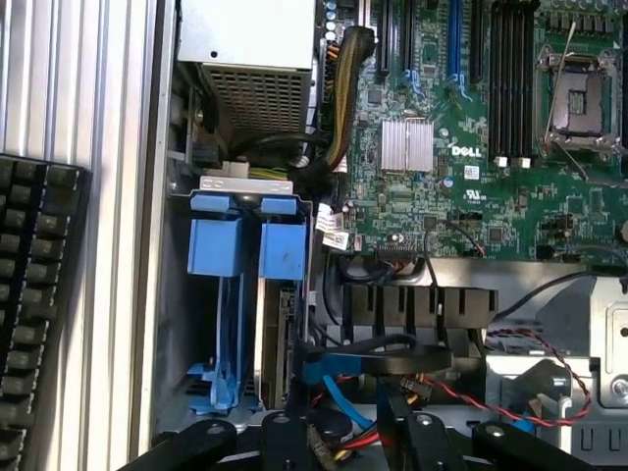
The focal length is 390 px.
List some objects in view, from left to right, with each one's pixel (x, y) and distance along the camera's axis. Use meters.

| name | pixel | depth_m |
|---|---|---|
| black keyboard | [43, 204] | 0.300 |
| blue plastic drive bracket | [215, 246] | 0.181 |
| blue plastic drive bracket | [221, 203] | 0.177 |
| blue plastic drive bracket | [269, 205] | 0.179 |
| blue plastic drive bracket | [283, 253] | 0.183 |
| black cable bundle | [283, 137] | 0.239 |
| blue cable | [333, 389] | 0.224 |
| black cable bundle | [358, 42] | 0.248 |
| black cable bundle | [384, 272] | 0.312 |
| silver heat sink | [406, 144] | 0.318 |
| green motherboard | [525, 155] | 0.319 |

